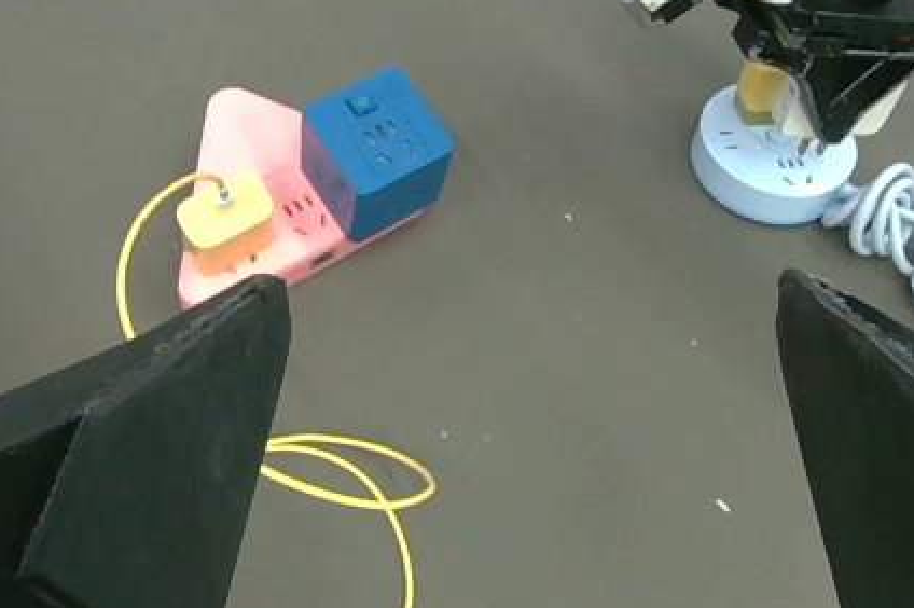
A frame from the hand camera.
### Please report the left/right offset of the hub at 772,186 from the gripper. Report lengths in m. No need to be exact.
0.15 m to the right, approximately.

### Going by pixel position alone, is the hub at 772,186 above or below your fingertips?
The hub at 772,186 appears above the fingertips in the shot.

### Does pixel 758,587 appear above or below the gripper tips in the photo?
Pixel 758,587 appears below the gripper tips in the photo.

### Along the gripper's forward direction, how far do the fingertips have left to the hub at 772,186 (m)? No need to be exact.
Around 0.25 m forward.

